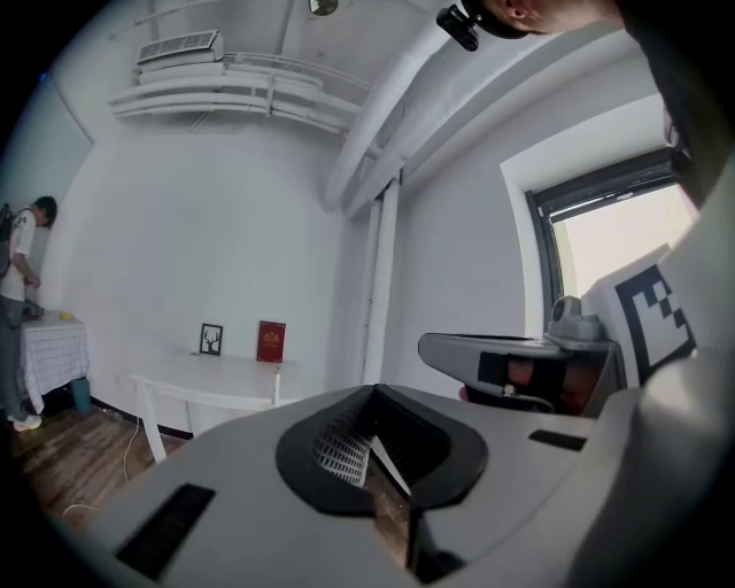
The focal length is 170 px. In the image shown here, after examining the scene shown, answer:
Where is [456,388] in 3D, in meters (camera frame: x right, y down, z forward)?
(0.363, 0.384, 0.627)

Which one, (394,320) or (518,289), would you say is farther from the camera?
(394,320)

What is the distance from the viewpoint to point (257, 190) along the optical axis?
3.624 feet

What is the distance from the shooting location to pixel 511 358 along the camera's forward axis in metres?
0.077

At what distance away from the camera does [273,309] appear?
43.96 inches

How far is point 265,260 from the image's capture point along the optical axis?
1.115 meters

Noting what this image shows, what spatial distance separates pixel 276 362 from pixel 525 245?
145.6cm

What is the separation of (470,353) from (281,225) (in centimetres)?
142.4

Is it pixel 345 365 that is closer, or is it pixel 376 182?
pixel 376 182

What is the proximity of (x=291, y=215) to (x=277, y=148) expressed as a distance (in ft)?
2.446

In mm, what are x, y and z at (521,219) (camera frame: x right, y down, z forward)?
(575, -290, 495)

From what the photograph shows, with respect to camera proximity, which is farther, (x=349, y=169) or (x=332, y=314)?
(x=332, y=314)

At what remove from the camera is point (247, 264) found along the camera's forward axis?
1058 millimetres

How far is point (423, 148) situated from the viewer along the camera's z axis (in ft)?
2.721

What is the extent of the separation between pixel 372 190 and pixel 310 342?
1135mm

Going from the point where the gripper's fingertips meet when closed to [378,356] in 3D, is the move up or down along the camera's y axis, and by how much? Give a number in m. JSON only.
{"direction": "down", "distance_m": 0.260}

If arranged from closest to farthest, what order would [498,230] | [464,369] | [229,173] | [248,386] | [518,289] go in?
[464,369] < [518,289] < [498,230] < [248,386] < [229,173]

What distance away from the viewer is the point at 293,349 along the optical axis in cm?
114.5

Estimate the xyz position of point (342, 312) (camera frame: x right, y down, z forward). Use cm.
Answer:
(-20.5, 12.6, 132.7)

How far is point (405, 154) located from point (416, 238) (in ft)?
1.609

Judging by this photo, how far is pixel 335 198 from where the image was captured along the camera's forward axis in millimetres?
1167

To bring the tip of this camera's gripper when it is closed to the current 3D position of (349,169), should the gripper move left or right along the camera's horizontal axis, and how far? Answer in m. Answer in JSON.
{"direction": "left", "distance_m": 0.123}

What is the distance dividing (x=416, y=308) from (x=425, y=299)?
0.288 ft

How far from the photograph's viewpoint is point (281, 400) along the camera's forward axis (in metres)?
0.583

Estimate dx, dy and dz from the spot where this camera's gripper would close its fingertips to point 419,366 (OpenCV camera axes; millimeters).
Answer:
(260, 321, 754)

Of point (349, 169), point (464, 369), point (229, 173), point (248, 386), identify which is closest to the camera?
point (464, 369)

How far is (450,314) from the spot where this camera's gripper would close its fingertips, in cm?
71.5
